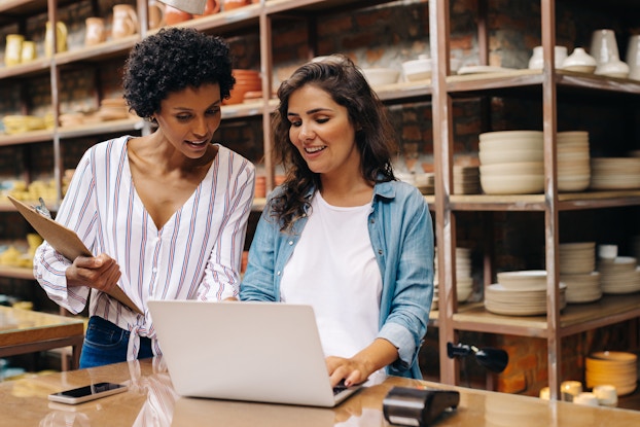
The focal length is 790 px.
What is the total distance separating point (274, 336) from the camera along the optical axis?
1.31 metres

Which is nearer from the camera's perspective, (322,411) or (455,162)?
(322,411)

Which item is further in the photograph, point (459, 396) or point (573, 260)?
point (573, 260)

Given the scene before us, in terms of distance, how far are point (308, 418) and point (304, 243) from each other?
65 cm

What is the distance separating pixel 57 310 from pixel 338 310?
395 cm

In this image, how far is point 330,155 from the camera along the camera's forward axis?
1870 millimetres

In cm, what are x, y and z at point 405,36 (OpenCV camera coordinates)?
(39, -81, 361)

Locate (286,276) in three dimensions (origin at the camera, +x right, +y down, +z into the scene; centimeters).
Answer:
(-8, 15, 188)

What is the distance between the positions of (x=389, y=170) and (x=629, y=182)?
1610mm

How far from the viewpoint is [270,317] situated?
4.25ft

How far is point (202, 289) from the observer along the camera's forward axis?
1.95 m

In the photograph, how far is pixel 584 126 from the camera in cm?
374

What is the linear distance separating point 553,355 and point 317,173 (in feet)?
4.22

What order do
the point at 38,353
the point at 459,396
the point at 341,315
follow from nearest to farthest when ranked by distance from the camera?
the point at 459,396 < the point at 341,315 < the point at 38,353

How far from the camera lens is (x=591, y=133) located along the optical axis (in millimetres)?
3768

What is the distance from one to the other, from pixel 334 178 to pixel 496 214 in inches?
63.9

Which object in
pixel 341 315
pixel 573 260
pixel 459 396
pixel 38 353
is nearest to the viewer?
pixel 459 396

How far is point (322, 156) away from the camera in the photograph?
1.87 metres

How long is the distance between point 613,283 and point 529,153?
86 cm

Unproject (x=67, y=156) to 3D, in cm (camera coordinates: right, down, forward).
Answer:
(-170, -38, 530)

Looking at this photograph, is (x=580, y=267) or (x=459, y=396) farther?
(x=580, y=267)

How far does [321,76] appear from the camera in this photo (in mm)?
1915

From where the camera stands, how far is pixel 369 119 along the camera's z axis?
195cm
